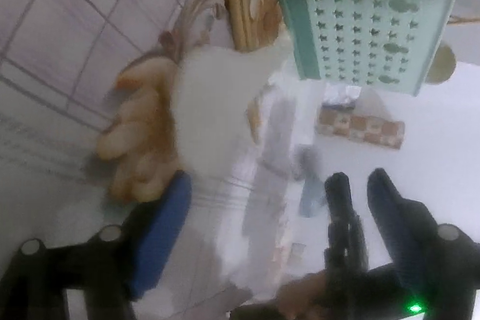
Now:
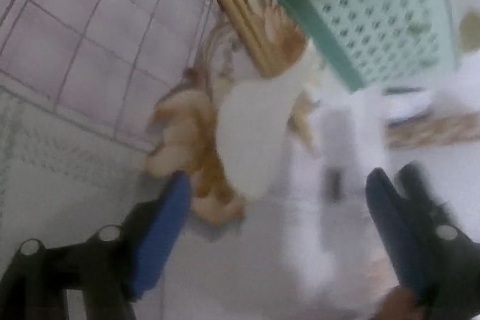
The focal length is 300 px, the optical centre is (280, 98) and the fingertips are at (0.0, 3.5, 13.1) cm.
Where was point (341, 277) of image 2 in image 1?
[249, 262]
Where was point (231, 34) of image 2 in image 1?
out of view
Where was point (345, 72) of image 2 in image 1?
[305, 59]
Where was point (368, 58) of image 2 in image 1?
[333, 55]
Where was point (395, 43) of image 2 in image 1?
[367, 52]
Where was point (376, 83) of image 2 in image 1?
[330, 78]
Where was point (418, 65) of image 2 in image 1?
[377, 78]
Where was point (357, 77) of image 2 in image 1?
[315, 68]
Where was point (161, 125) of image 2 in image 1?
[121, 98]
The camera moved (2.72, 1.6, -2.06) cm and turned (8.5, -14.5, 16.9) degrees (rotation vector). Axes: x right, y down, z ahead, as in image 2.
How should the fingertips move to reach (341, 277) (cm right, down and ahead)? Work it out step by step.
Same point in image 1: (249, 262)
Lens distortion: too large to triangulate
Depth by eye ~ 26.1 cm
Right of the camera ~ 6.2 cm
Down from the camera ~ 18.2 cm
Offset = (right, down, depth) - fingertips = (6.2, 18.2, 26.1) - (0.0, 3.5, 13.1) = (6.2, 14.7, 13.0) cm
Between the fingers? no
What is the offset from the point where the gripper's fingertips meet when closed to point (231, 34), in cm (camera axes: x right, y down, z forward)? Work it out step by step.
Same point in image 1: out of view, so can't triangulate
Depth by eye ~ 18.6 cm
Right of the camera = (x - centre x) * depth / focal length = (231 - 280) * 18.6 / 300 = -3.0 cm
Down from the camera = (y - centre y) * depth / focal length = (34 - 98) * 18.6 / 300 = -4.0 cm
Offset = (right, down, depth) - fingertips = (-3.0, -4.0, 18.6) - (0.0, 3.5, 13.1) = (-3.0, -7.5, 5.5) cm
Between the fingers? no
